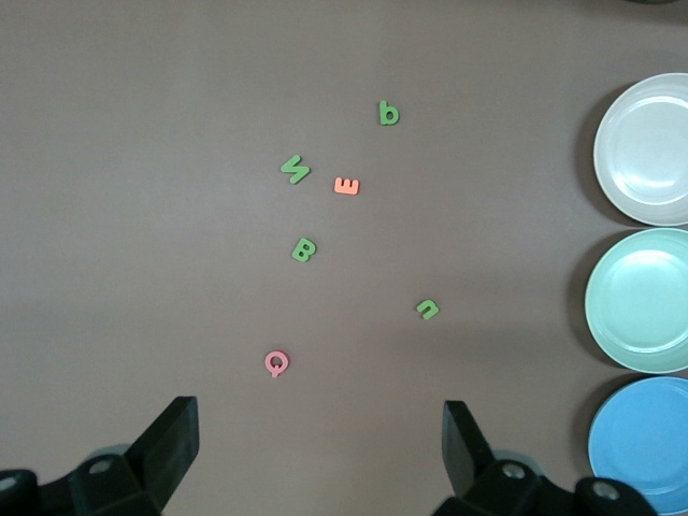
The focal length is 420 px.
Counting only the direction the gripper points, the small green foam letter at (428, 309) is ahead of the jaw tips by 16.7 inches.
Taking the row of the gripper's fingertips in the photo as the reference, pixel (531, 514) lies below it.
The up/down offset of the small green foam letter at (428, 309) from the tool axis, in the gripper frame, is 1.6 inches down.
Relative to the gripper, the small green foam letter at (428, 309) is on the right.
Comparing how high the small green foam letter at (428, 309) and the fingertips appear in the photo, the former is higher.
